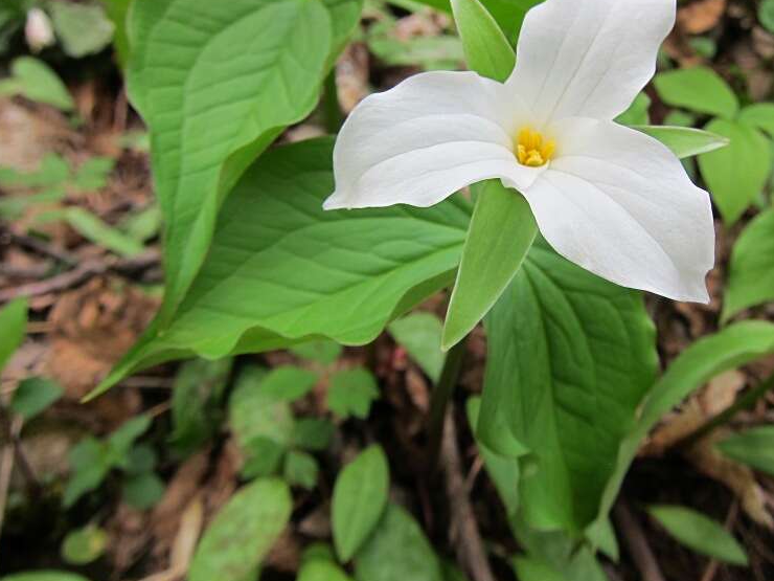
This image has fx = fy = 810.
Distance between the large green leaf at <215, 87> and the green leaf at <291, 274> please
Reply in plain English.
=> From the large green leaf at <215, 87> to the green leaf at <291, 274> it is 53 millimeters.
